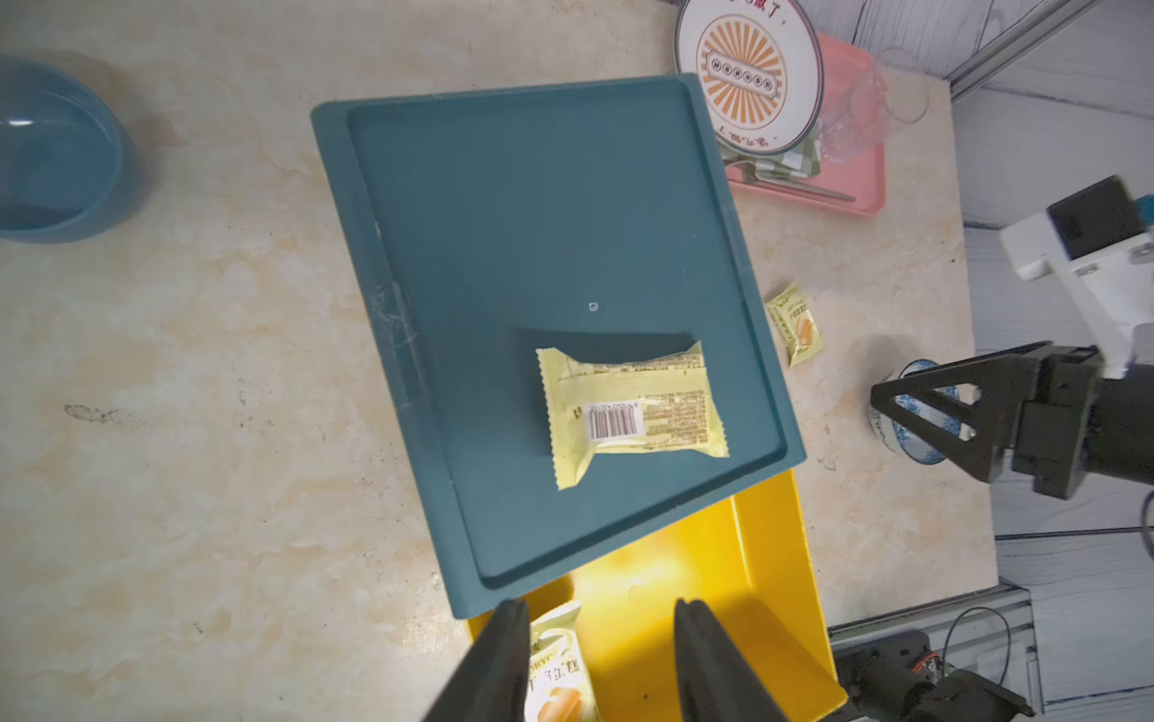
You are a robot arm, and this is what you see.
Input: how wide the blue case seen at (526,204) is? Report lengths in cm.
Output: about 18.2 cm
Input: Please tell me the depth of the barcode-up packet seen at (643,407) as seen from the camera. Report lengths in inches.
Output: about 7.0 in
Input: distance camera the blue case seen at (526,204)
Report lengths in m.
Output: about 0.184 m
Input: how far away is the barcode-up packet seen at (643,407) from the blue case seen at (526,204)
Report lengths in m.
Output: about 0.101 m
